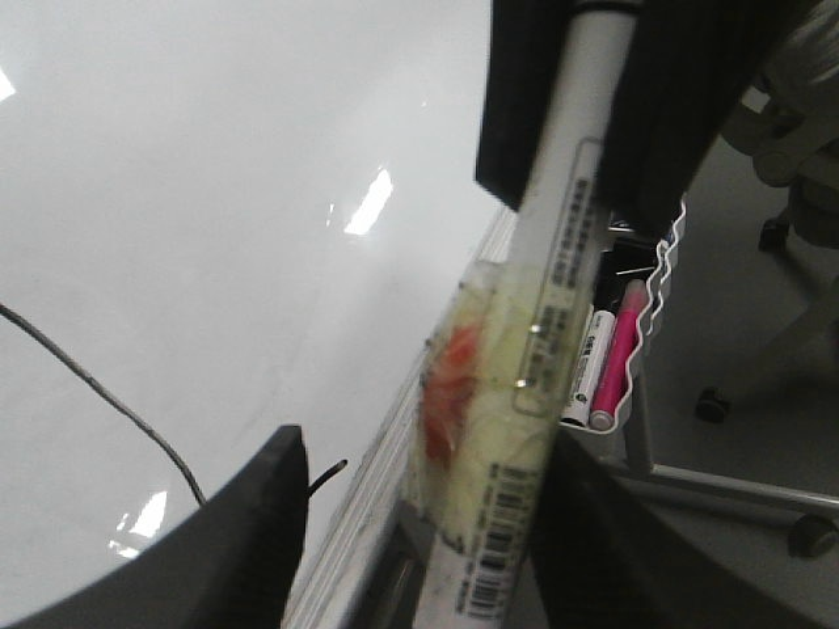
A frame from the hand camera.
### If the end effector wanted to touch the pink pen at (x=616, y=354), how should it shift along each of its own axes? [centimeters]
In the end effector's own frame, reaching the pink pen at (x=616, y=354) takes a move of 13.9 cm to the right, 12.6 cm down and 30.1 cm forward.

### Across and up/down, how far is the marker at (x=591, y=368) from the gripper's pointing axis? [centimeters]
To center the marker at (x=591, y=368) on the tool axis, the gripper moves 12.1 cm to the right and 13.4 cm down.

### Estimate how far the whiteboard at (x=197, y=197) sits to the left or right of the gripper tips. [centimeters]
Roughly 8.5 cm to the left for the whiteboard at (x=197, y=197).

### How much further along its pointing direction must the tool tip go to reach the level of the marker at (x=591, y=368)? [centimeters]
29.4 cm more.

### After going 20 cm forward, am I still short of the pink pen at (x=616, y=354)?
yes

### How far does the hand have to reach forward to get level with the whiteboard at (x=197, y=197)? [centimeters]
15.4 cm ahead.

